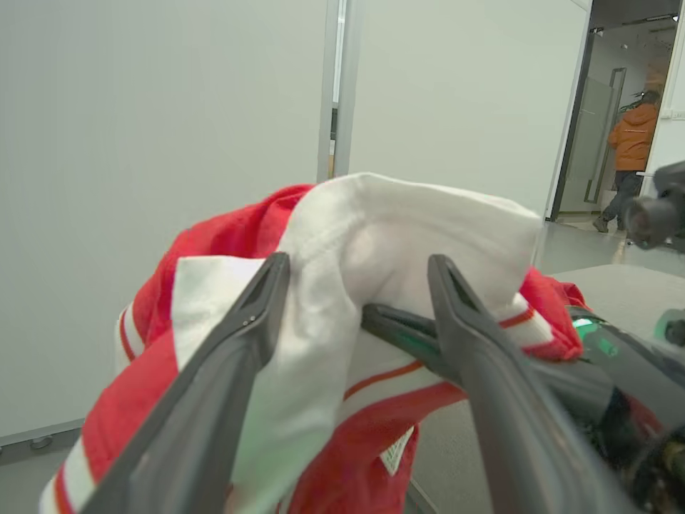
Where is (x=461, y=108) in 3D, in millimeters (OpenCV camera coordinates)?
(349, -437, 1004)

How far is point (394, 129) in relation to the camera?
2.974 feet

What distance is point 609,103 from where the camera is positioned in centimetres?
390.9

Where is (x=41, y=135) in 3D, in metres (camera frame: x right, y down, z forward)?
(-0.492, -0.198, 0.552)

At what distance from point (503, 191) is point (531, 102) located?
31.4cm

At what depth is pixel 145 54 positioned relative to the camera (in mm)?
591

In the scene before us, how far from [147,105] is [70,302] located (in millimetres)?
390

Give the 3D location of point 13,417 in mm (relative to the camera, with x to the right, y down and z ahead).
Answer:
(-623, 304, 644)

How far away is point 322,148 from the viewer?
81.8 centimetres

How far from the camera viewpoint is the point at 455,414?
508mm

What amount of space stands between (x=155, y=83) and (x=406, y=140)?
604 mm

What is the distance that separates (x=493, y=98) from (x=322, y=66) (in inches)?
23.67

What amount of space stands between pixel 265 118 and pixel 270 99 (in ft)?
0.134

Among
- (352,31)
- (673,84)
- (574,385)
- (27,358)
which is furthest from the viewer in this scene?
(673,84)

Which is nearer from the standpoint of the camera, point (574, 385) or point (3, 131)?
point (574, 385)

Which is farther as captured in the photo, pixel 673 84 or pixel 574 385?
pixel 673 84

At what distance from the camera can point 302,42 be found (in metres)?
0.723

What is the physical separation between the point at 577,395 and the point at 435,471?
0.536 metres

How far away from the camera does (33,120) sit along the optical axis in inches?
21.30

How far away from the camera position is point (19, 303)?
60.2cm

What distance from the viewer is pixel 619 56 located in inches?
146.63

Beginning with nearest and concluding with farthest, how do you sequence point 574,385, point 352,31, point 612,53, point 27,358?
point 574,385, point 27,358, point 352,31, point 612,53

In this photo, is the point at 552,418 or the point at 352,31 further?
the point at 352,31
